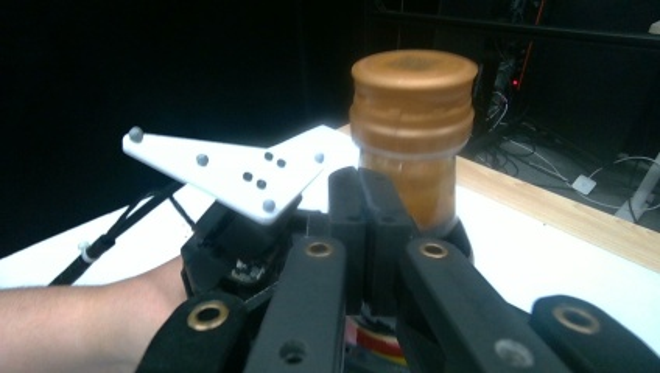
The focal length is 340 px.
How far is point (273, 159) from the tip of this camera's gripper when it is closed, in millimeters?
66

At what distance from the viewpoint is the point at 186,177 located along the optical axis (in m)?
0.138

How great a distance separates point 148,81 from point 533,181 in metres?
1.603

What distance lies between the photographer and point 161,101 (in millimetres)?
922

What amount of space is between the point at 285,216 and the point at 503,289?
257mm

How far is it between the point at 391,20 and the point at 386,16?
24mm

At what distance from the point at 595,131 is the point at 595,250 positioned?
1495 millimetres

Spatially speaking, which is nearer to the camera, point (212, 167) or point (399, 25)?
point (212, 167)

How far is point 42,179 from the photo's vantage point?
0.809 metres

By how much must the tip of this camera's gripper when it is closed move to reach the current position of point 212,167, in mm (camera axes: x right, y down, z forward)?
(-59, -15, 33)

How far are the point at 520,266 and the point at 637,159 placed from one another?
1.492 metres

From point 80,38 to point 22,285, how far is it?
2.113ft

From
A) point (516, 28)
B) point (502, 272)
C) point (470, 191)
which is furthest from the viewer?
point (516, 28)

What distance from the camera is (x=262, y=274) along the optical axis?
0.502 feet

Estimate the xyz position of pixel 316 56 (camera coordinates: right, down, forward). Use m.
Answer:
(-0.046, -0.467, 1.217)

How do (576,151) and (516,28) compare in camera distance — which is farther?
(576,151)

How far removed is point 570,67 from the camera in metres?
1.533

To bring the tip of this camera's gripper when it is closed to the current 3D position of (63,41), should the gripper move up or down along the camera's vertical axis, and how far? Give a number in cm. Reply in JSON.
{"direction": "up", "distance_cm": 32.6}

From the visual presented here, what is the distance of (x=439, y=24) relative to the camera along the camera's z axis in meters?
1.131

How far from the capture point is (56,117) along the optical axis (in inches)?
30.73

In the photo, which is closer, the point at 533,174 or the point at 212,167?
the point at 212,167

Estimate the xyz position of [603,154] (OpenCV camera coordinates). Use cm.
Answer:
(121.4, -14.0, 148.8)

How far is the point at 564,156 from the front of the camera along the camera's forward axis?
1672 millimetres

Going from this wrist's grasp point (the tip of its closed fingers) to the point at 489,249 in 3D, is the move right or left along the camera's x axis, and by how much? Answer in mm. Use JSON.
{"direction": "right", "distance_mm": 163}

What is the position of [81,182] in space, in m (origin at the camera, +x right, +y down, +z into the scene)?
(-0.639, -0.009, 0.866)

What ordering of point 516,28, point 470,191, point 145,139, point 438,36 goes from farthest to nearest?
point 438,36
point 516,28
point 470,191
point 145,139

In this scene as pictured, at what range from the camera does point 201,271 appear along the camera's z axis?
142 millimetres
